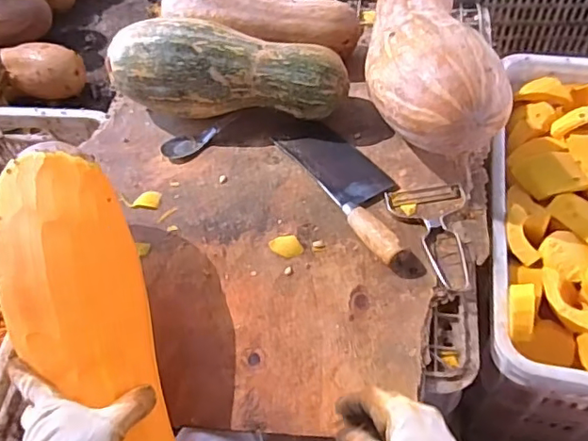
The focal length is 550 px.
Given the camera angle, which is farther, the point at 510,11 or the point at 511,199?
the point at 510,11

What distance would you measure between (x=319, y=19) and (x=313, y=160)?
21.6 cm

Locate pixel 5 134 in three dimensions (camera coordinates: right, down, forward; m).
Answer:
(-0.470, -0.140, 0.877)

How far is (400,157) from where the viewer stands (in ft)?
2.330

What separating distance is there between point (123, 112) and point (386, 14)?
396 millimetres

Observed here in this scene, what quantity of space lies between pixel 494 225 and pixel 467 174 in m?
0.072

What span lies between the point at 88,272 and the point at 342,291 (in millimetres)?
268

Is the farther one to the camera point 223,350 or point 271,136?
point 271,136

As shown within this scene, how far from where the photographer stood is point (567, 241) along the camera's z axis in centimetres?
64.4

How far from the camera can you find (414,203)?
66.3 cm

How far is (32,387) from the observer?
17.95 inches

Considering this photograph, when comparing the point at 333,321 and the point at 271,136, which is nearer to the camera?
the point at 333,321

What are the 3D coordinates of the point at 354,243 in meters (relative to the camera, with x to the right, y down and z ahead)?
(0.070, 0.027, 0.635)

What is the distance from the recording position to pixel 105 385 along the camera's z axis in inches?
18.49

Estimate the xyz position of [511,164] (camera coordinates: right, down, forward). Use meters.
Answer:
(0.291, -0.075, 0.738)

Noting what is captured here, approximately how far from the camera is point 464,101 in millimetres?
572

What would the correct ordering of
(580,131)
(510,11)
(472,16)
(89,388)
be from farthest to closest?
(510,11)
(472,16)
(580,131)
(89,388)

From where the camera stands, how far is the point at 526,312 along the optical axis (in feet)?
1.855

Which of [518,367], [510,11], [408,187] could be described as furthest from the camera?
[510,11]

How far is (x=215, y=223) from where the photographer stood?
0.670 meters

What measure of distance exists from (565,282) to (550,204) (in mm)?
114

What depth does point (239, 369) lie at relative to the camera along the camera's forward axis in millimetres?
565

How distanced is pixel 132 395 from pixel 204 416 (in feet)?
0.350
